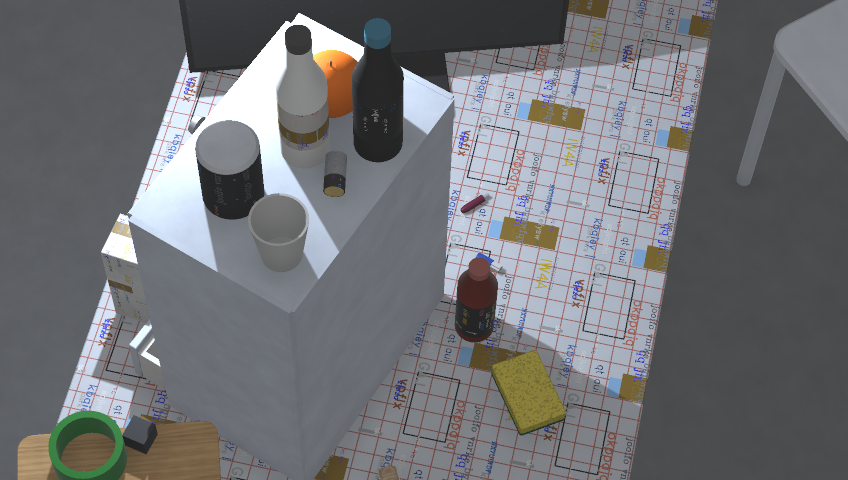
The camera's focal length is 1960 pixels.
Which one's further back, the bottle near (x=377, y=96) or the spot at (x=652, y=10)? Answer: The spot at (x=652, y=10).
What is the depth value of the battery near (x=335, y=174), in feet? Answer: 7.6 feet.
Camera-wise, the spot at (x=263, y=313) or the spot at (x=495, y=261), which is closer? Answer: The spot at (x=263, y=313).
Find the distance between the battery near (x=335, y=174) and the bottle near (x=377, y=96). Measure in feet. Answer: 0.4 feet.
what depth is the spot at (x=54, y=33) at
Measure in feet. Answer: 13.0 feet.
